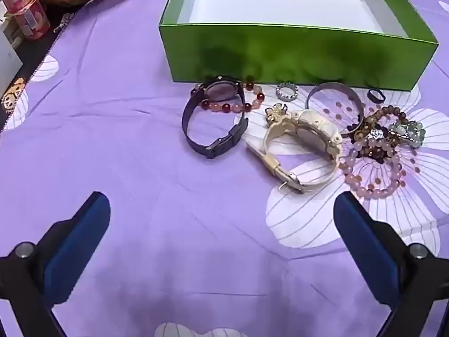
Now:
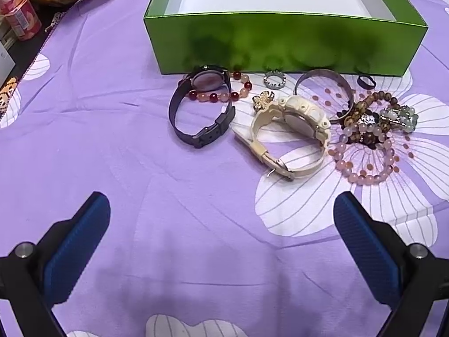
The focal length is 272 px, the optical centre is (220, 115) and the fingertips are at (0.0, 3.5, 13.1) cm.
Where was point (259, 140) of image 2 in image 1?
[271, 152]
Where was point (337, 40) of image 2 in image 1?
[348, 54]
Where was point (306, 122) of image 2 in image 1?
[319, 136]
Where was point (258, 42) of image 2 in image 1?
[270, 54]
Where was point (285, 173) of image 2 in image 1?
[296, 186]
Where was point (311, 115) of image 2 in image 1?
[324, 130]
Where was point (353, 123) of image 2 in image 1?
[363, 137]
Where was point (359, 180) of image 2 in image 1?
[366, 193]
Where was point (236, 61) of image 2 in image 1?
[249, 72]
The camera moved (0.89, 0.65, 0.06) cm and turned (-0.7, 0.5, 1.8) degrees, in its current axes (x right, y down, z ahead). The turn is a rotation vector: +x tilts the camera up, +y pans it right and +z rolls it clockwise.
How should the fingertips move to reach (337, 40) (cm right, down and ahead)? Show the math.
Same point in image 1: (348, 54)
Lens distortion: too large to triangulate
Estimated depth ≈ 22.8 cm
Right of the camera ≈ 10.8 cm
Down from the camera ≈ -6.9 cm
Offset = (right, down, depth) − fingertips = (10.8, -6.9, 22.8) − (0.0, 3.5, 13.1) = (10.8, -10.4, 9.7) cm
Is that point where the fingertips would close? no
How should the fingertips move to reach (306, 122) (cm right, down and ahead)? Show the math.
Same point in image 1: (319, 136)
Lens distortion: too large to triangulate
Estimated depth ≈ 19.9 cm
Right of the camera ≈ 6.6 cm
Down from the camera ≈ 0.5 cm
Offset = (right, down, depth) − fingertips = (6.6, 0.5, 19.9) − (0.0, 3.5, 13.1) = (6.6, -3.0, 6.8) cm
Is that point where the fingertips would close? no
